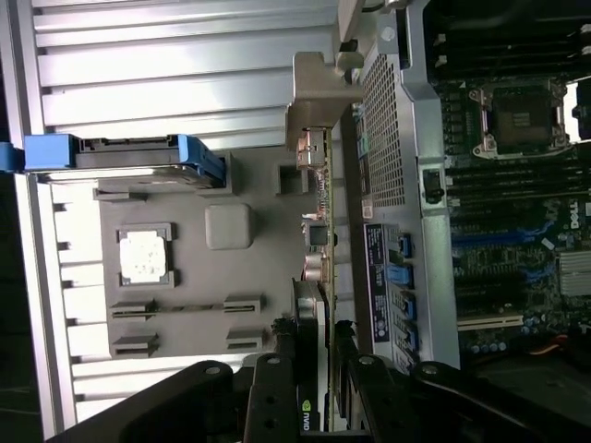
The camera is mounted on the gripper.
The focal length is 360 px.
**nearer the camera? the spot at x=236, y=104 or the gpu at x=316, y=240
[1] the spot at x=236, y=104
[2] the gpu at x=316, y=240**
2

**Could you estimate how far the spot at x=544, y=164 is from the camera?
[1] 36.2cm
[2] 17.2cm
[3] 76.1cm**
1

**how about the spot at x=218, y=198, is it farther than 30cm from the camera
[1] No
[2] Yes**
2

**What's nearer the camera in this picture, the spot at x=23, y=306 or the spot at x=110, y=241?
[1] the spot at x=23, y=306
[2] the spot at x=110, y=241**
2

